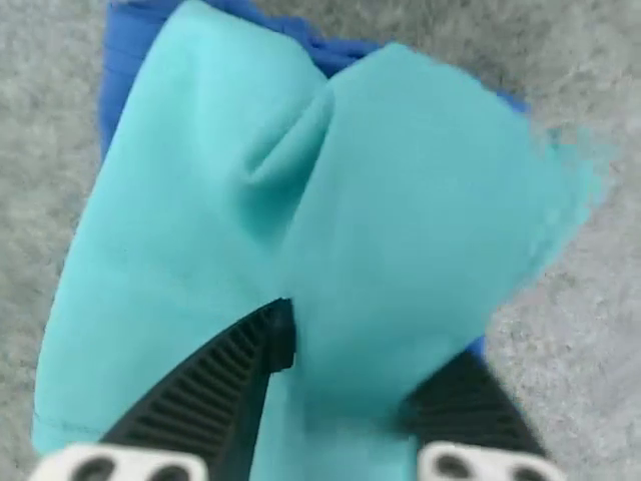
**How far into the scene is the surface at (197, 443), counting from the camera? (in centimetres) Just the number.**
8.2

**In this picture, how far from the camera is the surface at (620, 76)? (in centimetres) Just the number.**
17.3

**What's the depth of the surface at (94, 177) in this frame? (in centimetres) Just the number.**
16.7

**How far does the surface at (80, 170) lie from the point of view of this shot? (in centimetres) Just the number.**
16.7

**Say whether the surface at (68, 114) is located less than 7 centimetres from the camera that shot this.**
No

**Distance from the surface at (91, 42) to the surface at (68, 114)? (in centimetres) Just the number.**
2.6

